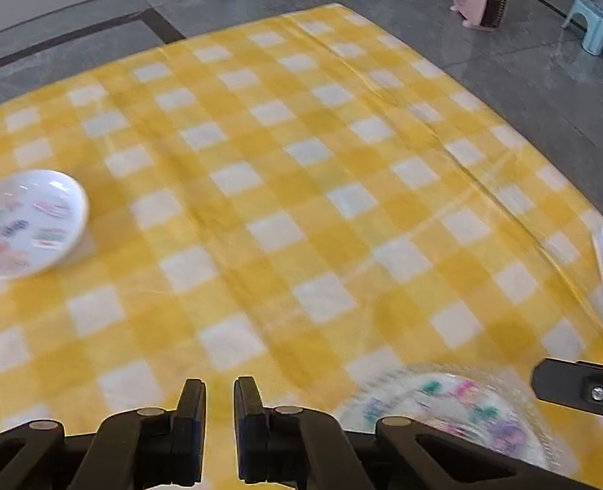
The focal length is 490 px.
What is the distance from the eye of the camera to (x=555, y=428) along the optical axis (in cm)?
26.2

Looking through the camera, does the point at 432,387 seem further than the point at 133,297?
No

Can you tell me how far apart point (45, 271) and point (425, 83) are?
38.1 centimetres

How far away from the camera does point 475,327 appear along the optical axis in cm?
30.0

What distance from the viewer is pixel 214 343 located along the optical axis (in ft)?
0.899

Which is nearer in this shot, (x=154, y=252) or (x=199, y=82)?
(x=154, y=252)

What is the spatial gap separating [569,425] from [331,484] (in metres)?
0.264

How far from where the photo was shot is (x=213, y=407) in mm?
251

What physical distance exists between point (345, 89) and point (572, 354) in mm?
295

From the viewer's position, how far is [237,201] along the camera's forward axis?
341 mm

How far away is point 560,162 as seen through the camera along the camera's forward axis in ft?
3.482

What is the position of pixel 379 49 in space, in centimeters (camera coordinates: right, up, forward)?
(8.8, 20.6, 49.3)

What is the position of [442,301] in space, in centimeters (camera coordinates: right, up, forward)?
(9.2, -3.5, 30.9)

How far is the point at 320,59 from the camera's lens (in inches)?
18.31

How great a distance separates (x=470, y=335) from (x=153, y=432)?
0.243 meters

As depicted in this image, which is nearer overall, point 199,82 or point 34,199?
point 34,199

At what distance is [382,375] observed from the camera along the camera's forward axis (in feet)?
0.900
